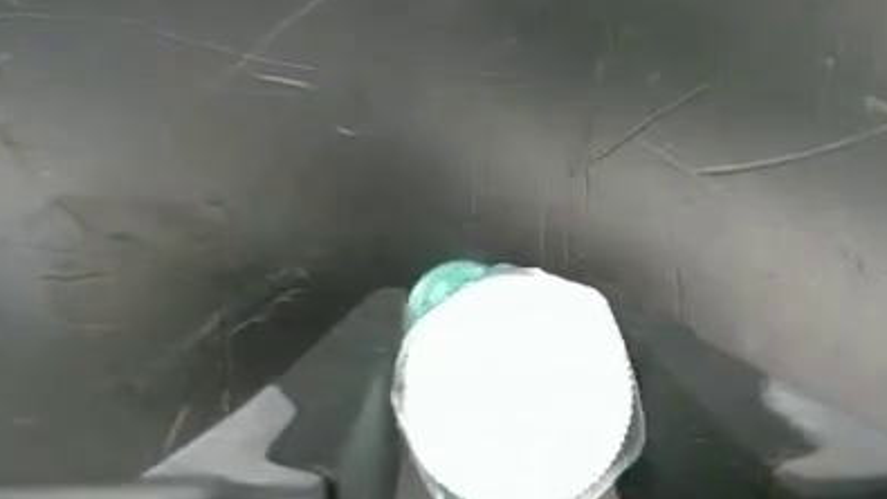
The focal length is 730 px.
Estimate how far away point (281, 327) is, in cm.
14.7
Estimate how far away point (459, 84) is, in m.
0.147
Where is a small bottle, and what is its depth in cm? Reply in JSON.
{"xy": [517, 394], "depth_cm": 7.8}
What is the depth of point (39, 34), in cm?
14.6
